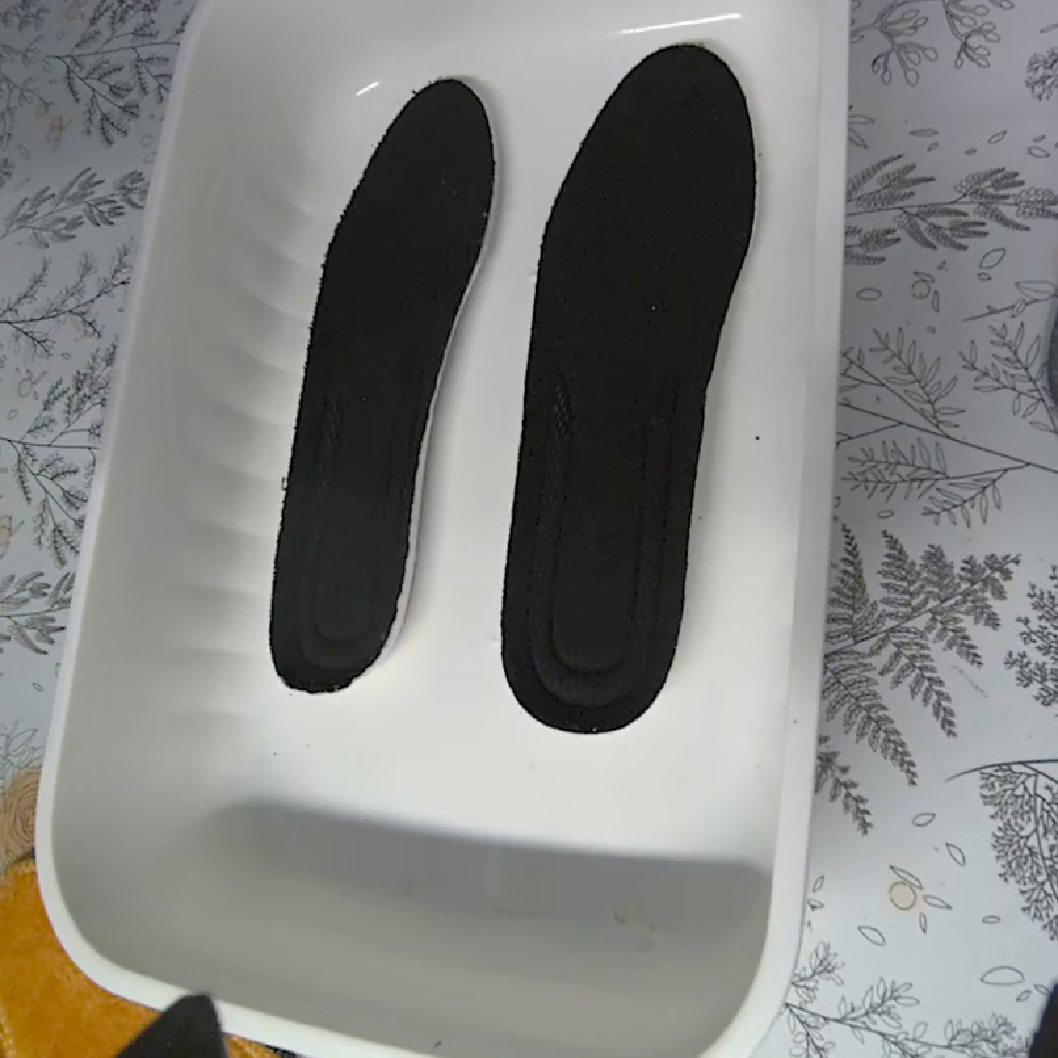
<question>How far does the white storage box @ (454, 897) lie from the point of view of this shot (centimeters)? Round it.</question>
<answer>~31 cm</answer>
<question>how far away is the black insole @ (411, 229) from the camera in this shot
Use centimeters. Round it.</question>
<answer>~35 cm</answer>
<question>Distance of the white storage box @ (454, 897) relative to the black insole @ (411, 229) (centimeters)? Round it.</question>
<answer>~24 cm</answer>
